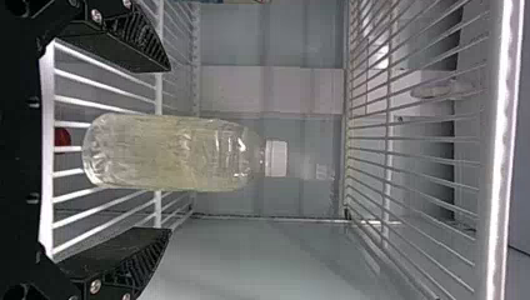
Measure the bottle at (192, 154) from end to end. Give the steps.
Real span ≈ 13.6 cm
Opposite edges: (82, 150), (262, 157)
Span in the image = sqrt((262 - 82)^2 + (157 - 150)^2) = 180 px
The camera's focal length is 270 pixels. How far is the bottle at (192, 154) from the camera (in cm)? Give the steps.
Distance = focal length * real span / span in the image = 270 * 13.6 / 180 = 20.4 cm
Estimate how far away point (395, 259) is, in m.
0.297
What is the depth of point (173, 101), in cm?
48.5
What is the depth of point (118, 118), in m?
0.213
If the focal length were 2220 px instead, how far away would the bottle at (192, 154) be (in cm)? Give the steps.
Distance = focal length * real span / span in the image = 2220 * 13.6 / 180 = 167.7 cm
